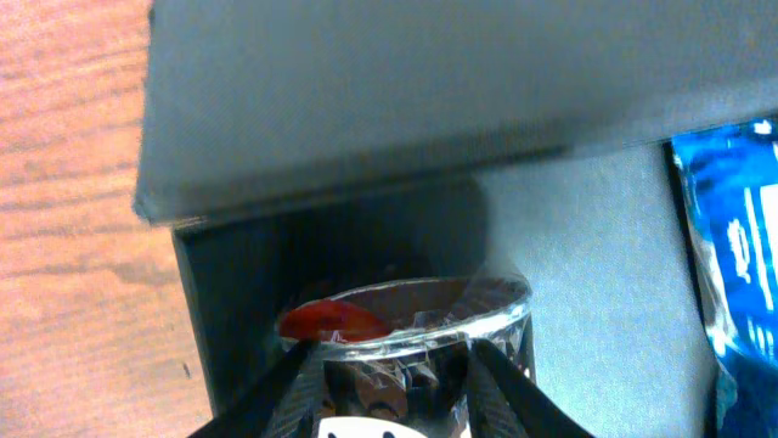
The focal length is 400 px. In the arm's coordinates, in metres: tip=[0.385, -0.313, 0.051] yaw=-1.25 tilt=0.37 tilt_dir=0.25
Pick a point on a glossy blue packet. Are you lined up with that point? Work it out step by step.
Glossy blue packet: at (725, 156)
Where the gripper would land: (388, 359)
Error right in the image ≈ 0.106 m
Error up in the image ≈ 0.051 m
Image right, in the arm's axes = (cos(yaw), sin(yaw)) = (cos(-1.25), sin(-1.25)) = (0.315, -0.949)
Image up, in the arm's axes = (-sin(yaw), cos(yaw)) = (0.949, 0.315)
Move = error right · image right + error up · image up = 0.106 · (0.315, -0.949) + 0.051 · (0.949, 0.315) = (0.082, -0.085) m
Target = tip + move = (0.385, -0.313) + (0.082, -0.085) = (0.467, -0.398) m
Distance to move = √(0.082² + (-0.085)²) = 0.118 m
Lined up (within 0.02 m)? 0.118 ≥ 0.02, so no
